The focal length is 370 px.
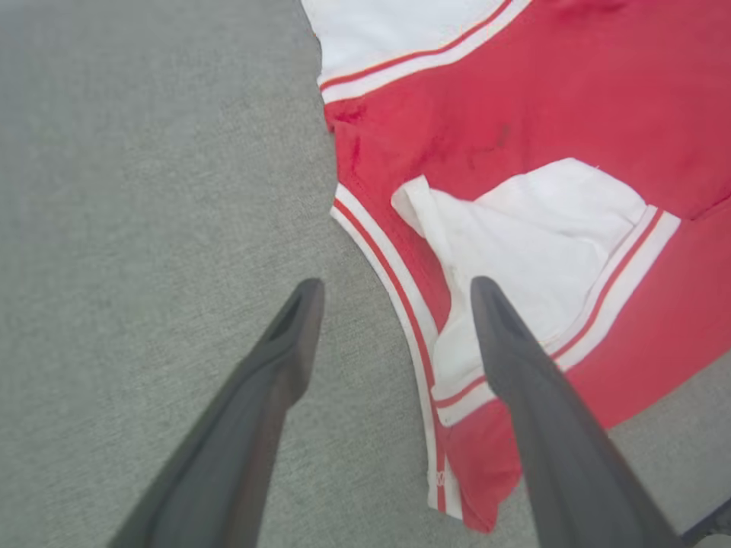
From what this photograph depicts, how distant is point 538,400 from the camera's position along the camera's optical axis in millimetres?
66

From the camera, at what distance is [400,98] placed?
0.687 feet

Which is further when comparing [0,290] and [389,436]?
[0,290]

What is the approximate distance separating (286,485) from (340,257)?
0.361ft

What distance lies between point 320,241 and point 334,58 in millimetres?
120

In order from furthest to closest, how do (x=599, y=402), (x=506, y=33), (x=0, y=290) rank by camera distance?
(x=506, y=33), (x=0, y=290), (x=599, y=402)

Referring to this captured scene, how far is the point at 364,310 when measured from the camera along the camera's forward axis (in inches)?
7.55

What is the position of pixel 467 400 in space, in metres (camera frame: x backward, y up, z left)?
(-0.172, -0.059, -0.048)

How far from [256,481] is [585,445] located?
0.057m

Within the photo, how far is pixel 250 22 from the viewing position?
0.253 meters

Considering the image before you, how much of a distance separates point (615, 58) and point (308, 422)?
29.7 cm

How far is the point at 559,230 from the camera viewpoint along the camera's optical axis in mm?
185

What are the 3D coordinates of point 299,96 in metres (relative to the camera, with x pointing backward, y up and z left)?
(-0.229, 0.109, 0.040)

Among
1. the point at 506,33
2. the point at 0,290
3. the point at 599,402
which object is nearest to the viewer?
the point at 599,402

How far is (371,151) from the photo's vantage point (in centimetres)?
19.6

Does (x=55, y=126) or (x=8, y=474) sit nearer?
(x=8, y=474)

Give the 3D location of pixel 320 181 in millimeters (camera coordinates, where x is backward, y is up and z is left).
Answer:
(-211, 52, 24)

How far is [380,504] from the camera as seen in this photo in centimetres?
17.5

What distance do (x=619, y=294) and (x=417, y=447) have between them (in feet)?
0.423

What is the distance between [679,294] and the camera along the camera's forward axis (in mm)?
176

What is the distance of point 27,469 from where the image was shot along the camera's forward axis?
18.2 centimetres

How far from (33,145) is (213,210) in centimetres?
12.5

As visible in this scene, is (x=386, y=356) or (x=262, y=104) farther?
(x=262, y=104)
